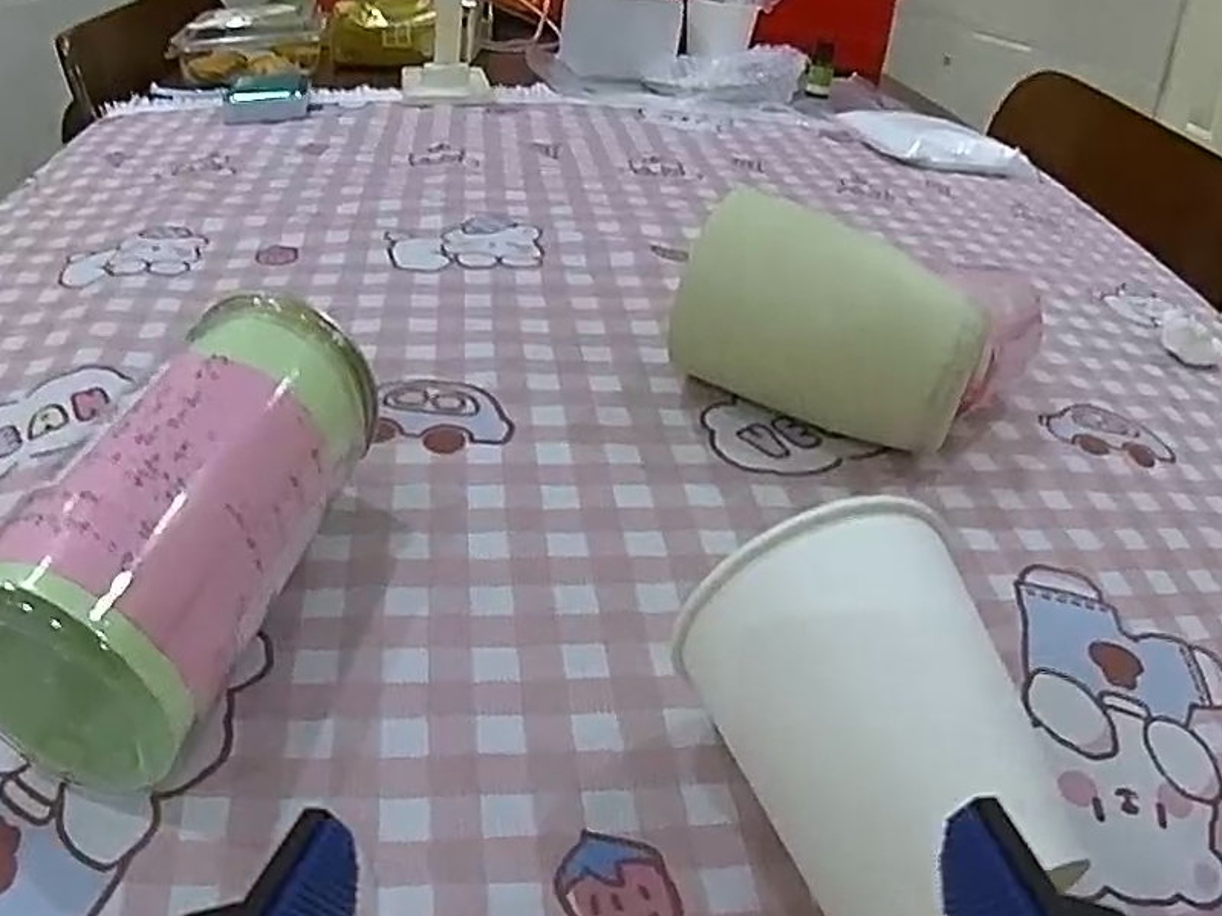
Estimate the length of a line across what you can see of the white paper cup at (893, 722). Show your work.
Real size: about 5.8 cm
Opposite edges: (760, 801), (1000, 660)
Size in pixels = sqrt((1000 - 760)^2 + (801 - 660)^2) = 278 px
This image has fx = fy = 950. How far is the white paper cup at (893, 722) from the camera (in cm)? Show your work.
Distance from the camera = focal length * real size / size in pixels = 950 * 5.8 / 278 = 19.8 cm
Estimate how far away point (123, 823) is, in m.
0.193
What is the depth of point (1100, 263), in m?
0.588
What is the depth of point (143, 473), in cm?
18.8
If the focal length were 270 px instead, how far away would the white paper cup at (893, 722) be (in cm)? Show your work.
Distance from the camera = focal length * real size / size in pixels = 270 * 5.8 / 278 = 5.6 cm
